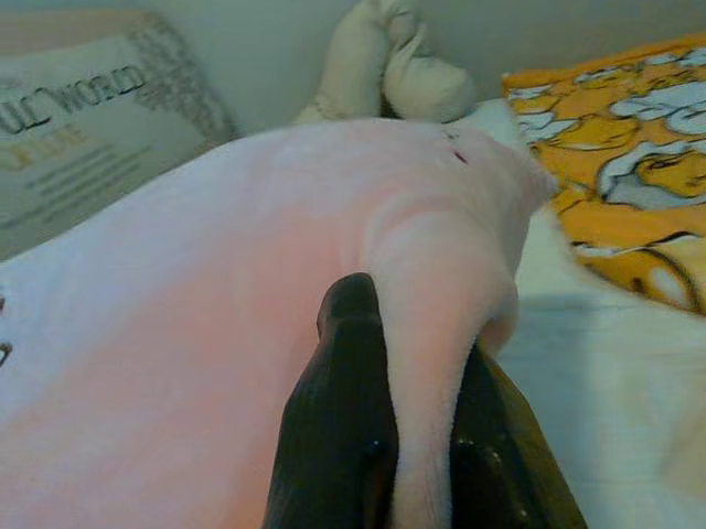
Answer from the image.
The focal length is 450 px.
Where along the depth axis is the spot at <374, 105>, counting from the camera? 41 inches
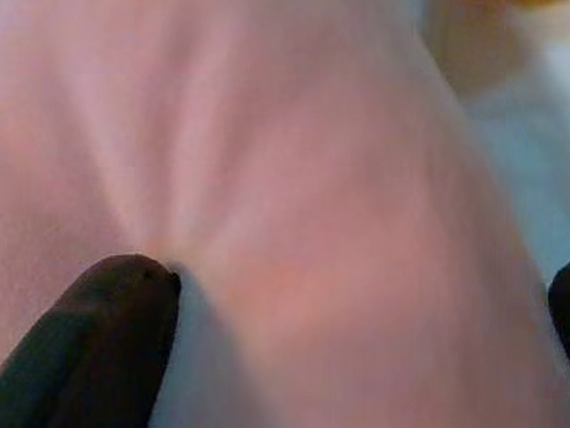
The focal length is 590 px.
Where along the depth axis is the spot at <29, 144>, counting from the camera? 4 inches
